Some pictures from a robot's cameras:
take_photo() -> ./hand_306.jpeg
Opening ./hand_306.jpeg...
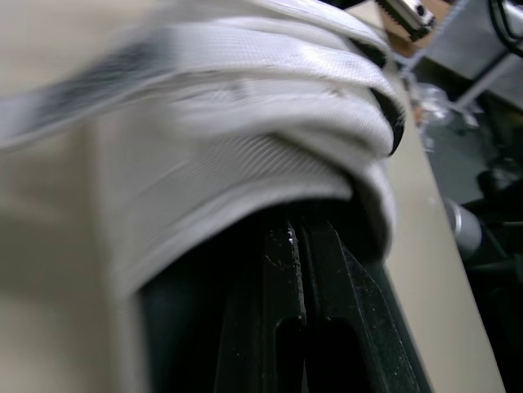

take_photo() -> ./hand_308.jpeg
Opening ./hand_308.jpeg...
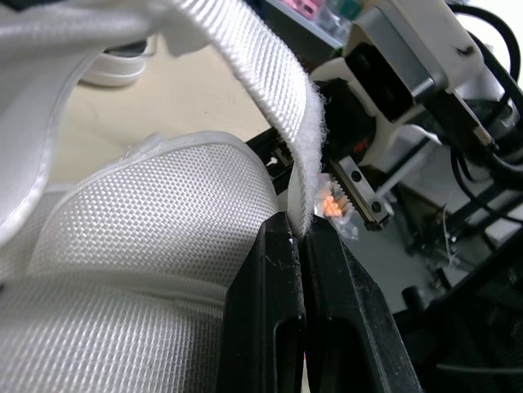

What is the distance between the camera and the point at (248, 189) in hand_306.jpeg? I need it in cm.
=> 7.1
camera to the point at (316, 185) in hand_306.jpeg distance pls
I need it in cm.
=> 7.7
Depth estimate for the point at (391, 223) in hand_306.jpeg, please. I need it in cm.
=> 8.8
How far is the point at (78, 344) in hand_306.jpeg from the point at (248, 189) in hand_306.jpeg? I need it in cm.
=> 7.4
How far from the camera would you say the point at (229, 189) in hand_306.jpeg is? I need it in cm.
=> 7.1
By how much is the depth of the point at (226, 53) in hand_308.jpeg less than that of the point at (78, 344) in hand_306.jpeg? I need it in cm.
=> 3.5
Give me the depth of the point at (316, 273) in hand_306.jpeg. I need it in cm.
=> 6.4
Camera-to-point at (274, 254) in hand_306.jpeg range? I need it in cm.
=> 6.7
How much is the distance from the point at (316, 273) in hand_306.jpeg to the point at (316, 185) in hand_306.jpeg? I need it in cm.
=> 2.2
